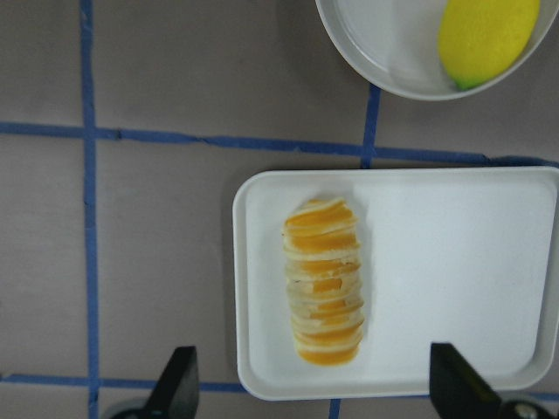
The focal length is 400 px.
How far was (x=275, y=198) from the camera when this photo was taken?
1.171ft

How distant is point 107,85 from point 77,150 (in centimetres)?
6.1

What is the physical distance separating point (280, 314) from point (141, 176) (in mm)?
179

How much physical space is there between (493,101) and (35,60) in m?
0.384

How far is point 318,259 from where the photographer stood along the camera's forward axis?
32.9cm

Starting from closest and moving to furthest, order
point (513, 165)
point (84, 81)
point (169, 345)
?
point (84, 81) < point (513, 165) < point (169, 345)

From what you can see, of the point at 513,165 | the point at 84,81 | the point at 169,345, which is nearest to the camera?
the point at 84,81

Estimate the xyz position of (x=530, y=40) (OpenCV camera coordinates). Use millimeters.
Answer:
(188, -127, 307)

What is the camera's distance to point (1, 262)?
0.360 m

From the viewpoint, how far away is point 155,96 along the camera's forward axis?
33.5cm

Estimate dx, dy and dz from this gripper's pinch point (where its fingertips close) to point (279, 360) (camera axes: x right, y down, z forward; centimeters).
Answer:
(-1.6, 9.0, 23.3)

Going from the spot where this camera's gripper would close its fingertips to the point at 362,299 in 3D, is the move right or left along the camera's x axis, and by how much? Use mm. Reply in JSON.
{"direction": "right", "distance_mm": 58}

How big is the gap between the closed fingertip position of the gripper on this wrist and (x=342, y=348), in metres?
0.202

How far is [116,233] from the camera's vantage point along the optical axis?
0.359 m

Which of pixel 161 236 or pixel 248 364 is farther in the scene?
pixel 248 364

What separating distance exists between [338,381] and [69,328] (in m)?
0.263

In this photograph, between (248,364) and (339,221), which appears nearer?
(339,221)

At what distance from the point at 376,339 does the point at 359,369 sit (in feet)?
0.121

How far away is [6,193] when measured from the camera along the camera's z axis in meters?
0.347

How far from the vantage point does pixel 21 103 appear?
332mm

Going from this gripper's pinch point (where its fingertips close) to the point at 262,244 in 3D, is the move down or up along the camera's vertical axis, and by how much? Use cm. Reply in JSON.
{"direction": "up", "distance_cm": 2.5}

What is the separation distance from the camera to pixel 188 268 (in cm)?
37.0

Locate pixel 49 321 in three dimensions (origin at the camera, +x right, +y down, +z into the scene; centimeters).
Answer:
(-21.9, 10.7, 37.5)

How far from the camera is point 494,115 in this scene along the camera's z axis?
13.79 inches

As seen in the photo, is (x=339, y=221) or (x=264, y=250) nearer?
(x=339, y=221)

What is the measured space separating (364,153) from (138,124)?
19.5cm

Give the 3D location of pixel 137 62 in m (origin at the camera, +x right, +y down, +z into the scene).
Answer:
(-0.120, -0.118, 0.329)
